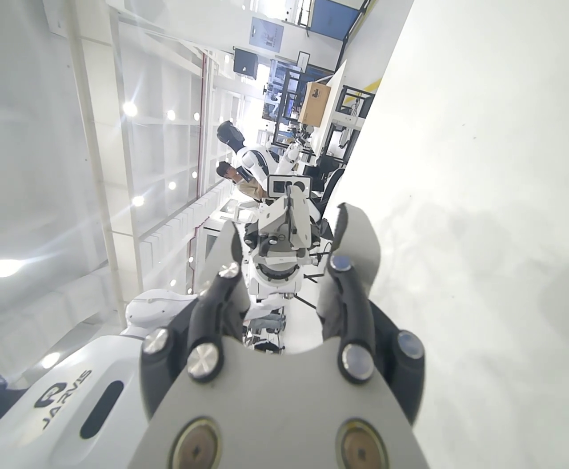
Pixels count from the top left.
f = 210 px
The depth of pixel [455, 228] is 8.0 in.
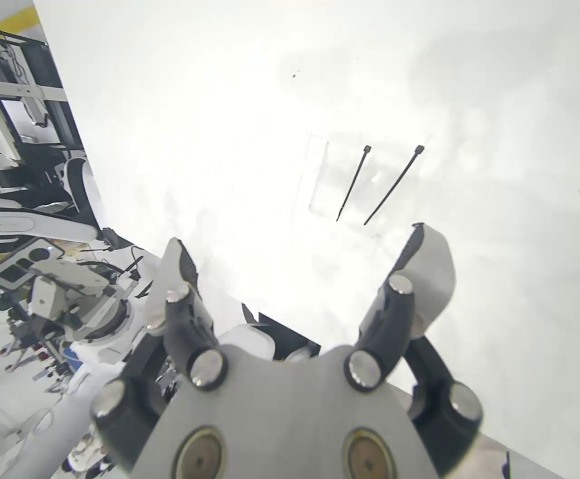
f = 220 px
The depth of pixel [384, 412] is 2.0 in.
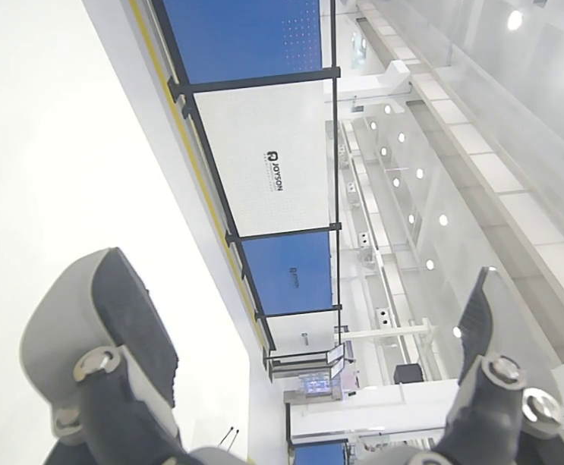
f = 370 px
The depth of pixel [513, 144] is 160.0 in.
